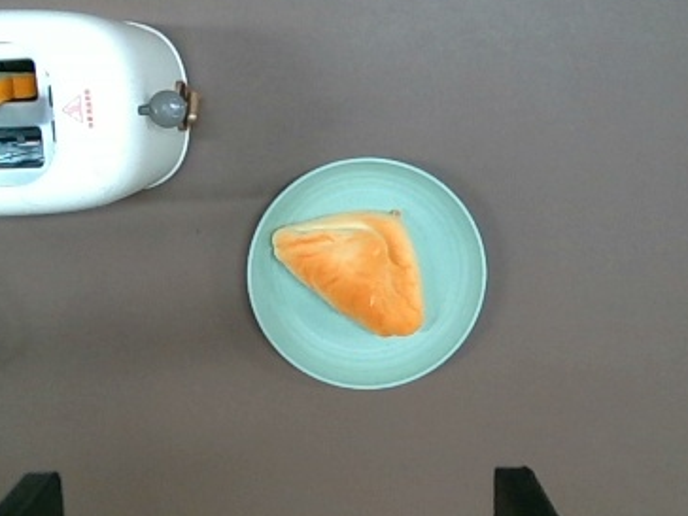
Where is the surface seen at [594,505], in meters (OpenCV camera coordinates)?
(0.231, 0.228, 0.687)

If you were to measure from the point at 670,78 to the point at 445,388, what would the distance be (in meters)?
0.327

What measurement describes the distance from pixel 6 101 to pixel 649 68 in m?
0.490

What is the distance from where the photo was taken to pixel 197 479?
2.241 ft

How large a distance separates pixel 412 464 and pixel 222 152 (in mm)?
330

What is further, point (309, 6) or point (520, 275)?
point (520, 275)

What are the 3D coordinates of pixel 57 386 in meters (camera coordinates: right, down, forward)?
(-0.260, 0.116, 0.663)

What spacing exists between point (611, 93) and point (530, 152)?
82 millimetres

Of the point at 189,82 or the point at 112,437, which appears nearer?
the point at 189,82

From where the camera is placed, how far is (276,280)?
0.626 m

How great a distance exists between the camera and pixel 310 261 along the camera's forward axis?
1.951 feet

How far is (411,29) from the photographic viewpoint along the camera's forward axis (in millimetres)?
589

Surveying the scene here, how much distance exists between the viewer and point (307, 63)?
0.596 meters

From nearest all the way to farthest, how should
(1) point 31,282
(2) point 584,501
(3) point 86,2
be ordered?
(3) point 86,2 < (1) point 31,282 < (2) point 584,501

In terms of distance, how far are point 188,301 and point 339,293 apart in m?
0.142

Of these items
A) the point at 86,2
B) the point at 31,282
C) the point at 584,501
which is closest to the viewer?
the point at 86,2

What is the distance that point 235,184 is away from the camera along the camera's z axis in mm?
620

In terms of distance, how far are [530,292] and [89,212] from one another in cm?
38.9

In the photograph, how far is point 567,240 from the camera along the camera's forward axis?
2.065 feet

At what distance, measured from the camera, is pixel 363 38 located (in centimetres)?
59.1

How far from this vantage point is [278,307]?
0.631 metres

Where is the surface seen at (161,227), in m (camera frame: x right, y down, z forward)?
(-0.158, -0.027, 0.629)

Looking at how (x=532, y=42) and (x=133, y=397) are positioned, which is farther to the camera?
(x=133, y=397)
